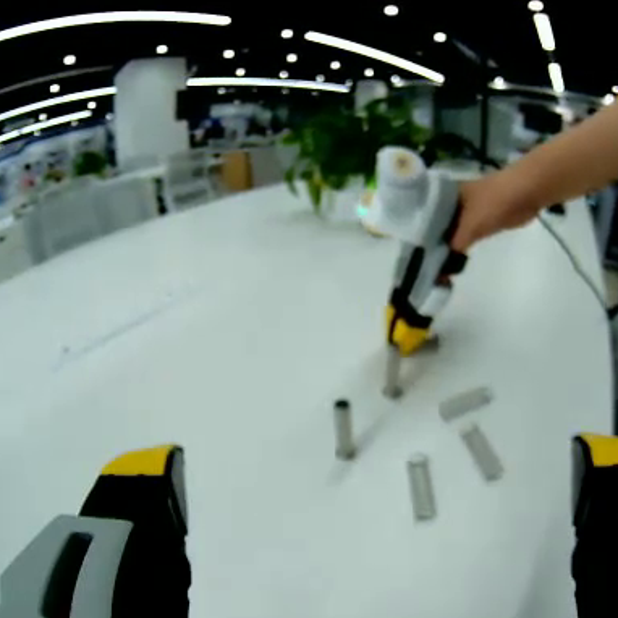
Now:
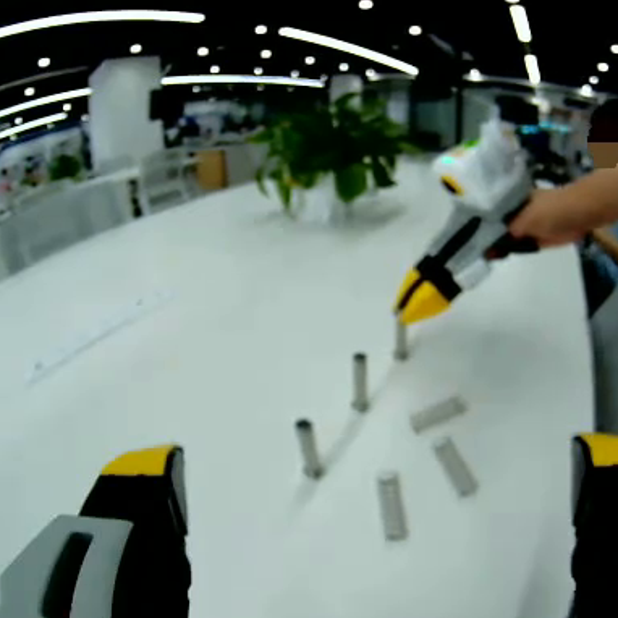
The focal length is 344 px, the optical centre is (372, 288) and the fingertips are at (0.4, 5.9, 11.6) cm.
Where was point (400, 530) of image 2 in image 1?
[429, 510]
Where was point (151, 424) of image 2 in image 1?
[173, 414]
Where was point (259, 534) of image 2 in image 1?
[288, 515]
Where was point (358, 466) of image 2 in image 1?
[388, 450]
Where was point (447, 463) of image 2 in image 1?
[474, 449]
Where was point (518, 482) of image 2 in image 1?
[541, 468]
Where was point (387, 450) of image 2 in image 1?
[417, 435]
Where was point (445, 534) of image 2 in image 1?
[472, 516]
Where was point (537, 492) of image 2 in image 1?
[556, 479]
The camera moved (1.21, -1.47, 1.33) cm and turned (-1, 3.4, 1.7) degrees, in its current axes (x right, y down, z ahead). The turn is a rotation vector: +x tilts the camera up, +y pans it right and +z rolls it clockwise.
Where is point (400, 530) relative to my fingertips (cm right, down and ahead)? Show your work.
Same point in image 1: (429, 510)
Lens distortion: too large to triangulate
Depth by eye ≈ 18.8 cm
Right of the camera ≈ 1.9 cm
Down from the camera ≈ 16.2 cm
Offset = (right, down, depth) - fingertips = (1.9, 16.2, 18.8) - (0.4, 5.9, 11.6) = (1.5, 10.3, 7.2) cm
Between the fingers? no
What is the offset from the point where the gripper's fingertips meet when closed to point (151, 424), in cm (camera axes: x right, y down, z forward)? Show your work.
Same point in image 1: (173, 414)
Lens distortion: too large to triangulate
Depth by eye ≈ 25.1 cm
Right of the camera ≈ -20.3 cm
Down from the camera ≈ 12.6 cm
Offset = (right, down, depth) - fingertips = (-20.3, 12.6, 25.1) - (0.4, 5.9, 11.6) = (-20.7, 6.7, 13.5) cm
Between the fingers? no
